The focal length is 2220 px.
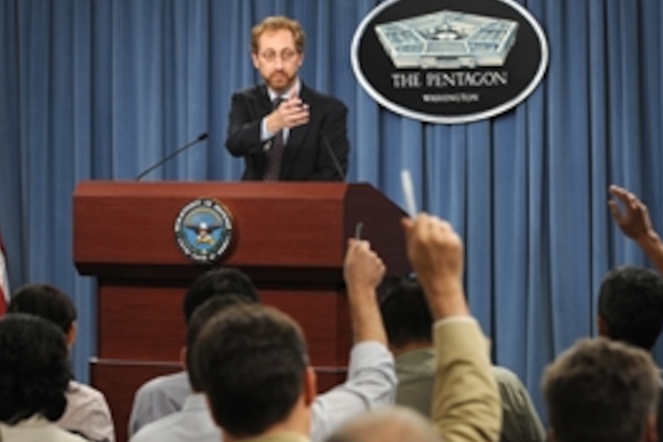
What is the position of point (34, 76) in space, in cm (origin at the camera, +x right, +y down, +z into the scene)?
(-167, -81, 1247)

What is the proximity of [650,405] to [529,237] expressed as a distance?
8074 millimetres

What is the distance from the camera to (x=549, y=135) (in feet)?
37.7

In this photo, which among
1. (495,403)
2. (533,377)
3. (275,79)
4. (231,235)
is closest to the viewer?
(495,403)

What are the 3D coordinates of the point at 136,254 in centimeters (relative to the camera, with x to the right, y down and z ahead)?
(-63, 11, 717)

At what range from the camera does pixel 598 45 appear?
11386mm

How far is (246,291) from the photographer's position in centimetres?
589

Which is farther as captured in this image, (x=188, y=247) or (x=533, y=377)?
(x=533, y=377)

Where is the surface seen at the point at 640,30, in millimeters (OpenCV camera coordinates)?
(1587, -979, 11422)

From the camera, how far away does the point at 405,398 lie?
524 centimetres

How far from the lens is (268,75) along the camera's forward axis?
889cm

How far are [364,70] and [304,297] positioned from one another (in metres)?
4.97

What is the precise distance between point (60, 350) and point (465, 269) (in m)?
6.82

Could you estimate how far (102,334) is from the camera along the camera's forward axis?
7.25m

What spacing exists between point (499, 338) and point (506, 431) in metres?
6.10

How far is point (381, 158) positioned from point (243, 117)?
10.0ft

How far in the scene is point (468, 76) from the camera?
38.5 ft

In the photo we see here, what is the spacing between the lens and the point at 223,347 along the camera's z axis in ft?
11.6

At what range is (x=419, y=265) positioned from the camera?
342 cm

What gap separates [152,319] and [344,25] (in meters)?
4.95

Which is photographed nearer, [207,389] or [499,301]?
[207,389]

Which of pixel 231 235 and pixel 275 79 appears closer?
pixel 231 235

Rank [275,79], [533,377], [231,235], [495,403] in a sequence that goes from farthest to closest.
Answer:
[533,377] → [275,79] → [231,235] → [495,403]
